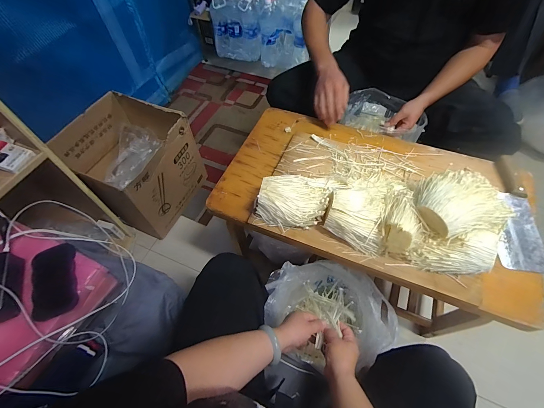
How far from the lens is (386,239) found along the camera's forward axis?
1.736 feet

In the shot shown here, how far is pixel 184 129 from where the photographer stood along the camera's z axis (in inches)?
41.28

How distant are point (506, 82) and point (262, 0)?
4.059ft

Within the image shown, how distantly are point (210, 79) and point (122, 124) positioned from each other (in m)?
0.77

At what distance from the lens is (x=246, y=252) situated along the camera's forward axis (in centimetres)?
107.1

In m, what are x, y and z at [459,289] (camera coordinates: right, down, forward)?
(0.366, 0.166, 0.527)

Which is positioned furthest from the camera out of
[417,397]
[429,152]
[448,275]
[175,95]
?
[175,95]

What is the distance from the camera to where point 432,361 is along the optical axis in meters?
0.44

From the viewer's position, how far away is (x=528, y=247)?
0.58 meters

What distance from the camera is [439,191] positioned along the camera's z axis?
511mm

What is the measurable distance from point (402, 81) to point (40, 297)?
1.18 m

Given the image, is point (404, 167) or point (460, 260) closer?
point (460, 260)

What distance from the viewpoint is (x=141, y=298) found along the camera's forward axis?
655 millimetres

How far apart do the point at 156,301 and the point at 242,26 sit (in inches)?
59.87

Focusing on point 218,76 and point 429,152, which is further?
point 218,76

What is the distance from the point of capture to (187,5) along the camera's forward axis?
1614mm

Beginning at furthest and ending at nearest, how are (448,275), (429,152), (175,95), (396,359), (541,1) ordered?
(175,95)
(541,1)
(429,152)
(448,275)
(396,359)

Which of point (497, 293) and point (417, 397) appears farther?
point (497, 293)

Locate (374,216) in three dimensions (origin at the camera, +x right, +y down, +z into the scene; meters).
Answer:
(0.206, 0.025, 0.544)

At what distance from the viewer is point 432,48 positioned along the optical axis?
82.8 cm

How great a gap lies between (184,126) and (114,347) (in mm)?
759

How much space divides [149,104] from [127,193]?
396 millimetres

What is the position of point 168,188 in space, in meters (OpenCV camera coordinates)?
(-0.416, -0.062, 1.085)
